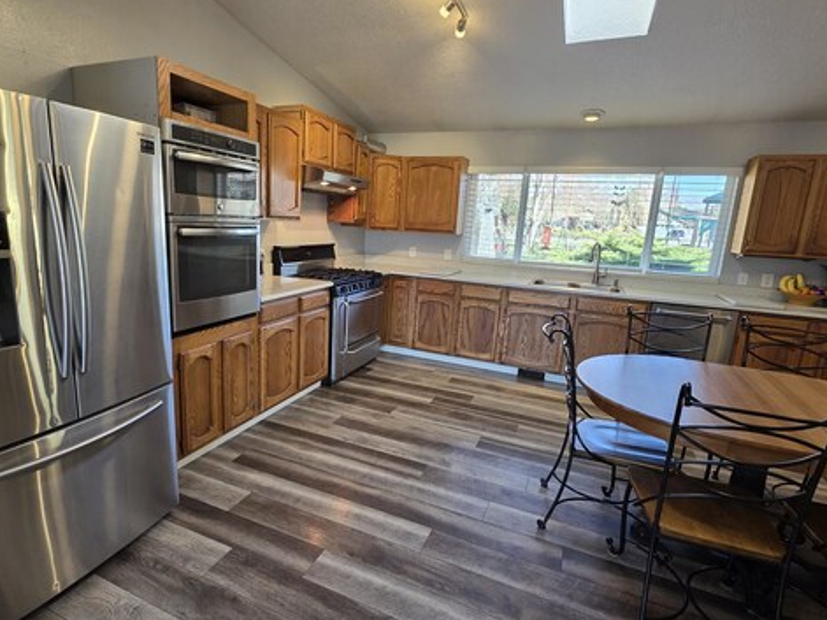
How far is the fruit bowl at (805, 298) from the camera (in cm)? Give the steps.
Opposite edges: (782, 297), (823, 299)
Actual span ≈ 34.1 cm
Span in the image = √((823 − 782)² + (299 − 297)²) = 41 px
Focal length ≈ 440 px
Depth = focal length × actual span / span in the image = 440 × 34.1 / 41 = 366.0 cm
